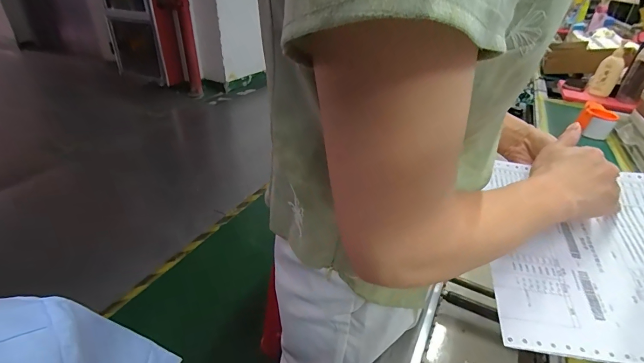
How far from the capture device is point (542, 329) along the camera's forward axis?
320 millimetres

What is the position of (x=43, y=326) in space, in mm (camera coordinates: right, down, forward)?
(-163, 85, 194)

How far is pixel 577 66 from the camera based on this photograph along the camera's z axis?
5.369ft

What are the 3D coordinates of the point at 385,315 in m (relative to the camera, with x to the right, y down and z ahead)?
(0.068, 0.143, 0.354)

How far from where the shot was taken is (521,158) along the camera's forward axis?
1.504 ft

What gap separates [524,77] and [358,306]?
0.258m

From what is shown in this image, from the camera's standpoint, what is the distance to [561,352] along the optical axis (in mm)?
308

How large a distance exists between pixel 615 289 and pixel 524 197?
160mm

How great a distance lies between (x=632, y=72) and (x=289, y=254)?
1456 mm

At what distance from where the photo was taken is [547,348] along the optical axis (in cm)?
31.0

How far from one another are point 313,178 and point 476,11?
0.210 metres

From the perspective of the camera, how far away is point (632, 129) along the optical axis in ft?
3.392

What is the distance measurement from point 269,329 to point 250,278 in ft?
0.989

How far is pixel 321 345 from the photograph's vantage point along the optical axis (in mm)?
411

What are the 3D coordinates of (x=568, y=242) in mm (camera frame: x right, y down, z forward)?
(282, 70, 380)

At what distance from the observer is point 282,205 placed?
1.128 feet

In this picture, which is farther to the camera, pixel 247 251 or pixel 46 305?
pixel 247 251

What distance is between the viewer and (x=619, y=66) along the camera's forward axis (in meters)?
1.176

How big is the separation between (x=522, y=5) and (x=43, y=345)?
1.078 feet

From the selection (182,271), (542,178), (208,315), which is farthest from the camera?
(182,271)

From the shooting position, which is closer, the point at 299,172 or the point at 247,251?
the point at 299,172

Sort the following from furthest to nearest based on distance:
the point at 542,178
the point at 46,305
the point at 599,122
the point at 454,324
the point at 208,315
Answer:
1. the point at 208,315
2. the point at 599,122
3. the point at 454,324
4. the point at 542,178
5. the point at 46,305
